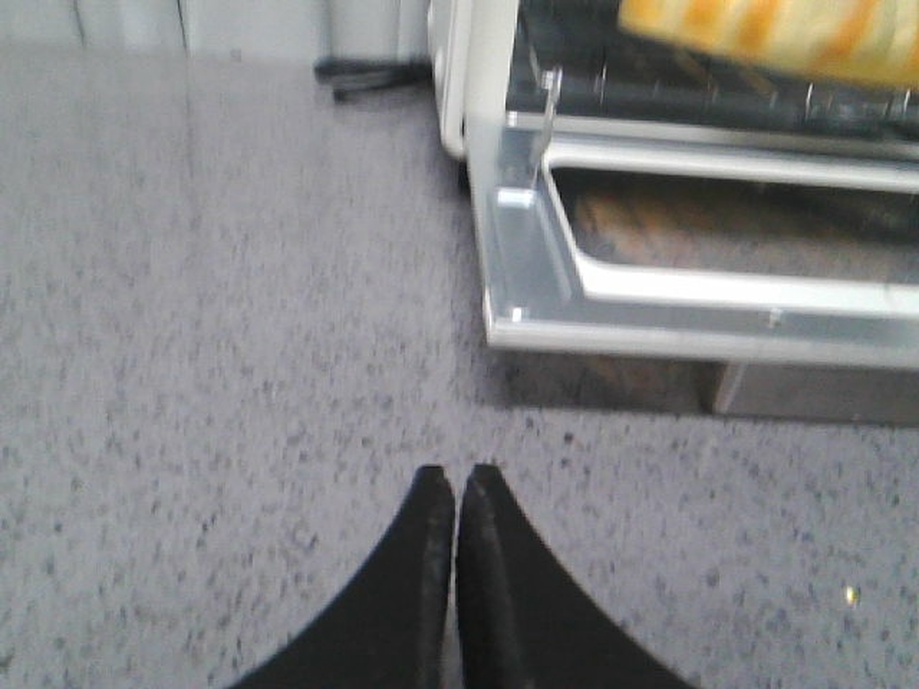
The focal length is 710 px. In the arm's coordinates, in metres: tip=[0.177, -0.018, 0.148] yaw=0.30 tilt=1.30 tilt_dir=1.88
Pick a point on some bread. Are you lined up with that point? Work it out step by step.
Bread: pixel (863, 42)
Going straight down, the gripper lands at: (457, 671)
Gap right in the image ≈ 0.162 m
Gap up in the image ≈ 0.219 m
Image right, in the arm's axes = (cos(yaw), sin(yaw)) = (cos(0.30), sin(0.30)) = (0.955, 0.296)
Image up, in the arm's axes = (-sin(yaw), cos(yaw)) = (-0.296, 0.955)
Move = gap right · image right + gap up · image up = 0.162 · (0.955, 0.296) + 0.219 · (-0.296, 0.955) = (0.090, 0.257) m
New position = tip + move = (0.177, -0.018) + (0.090, 0.257) = (0.267, 0.239) m
Distance to move = √(0.090² + 0.257²) = 0.272 m
Lined up (within 0.02 m)? 0.272 ≥ 0.02, so no
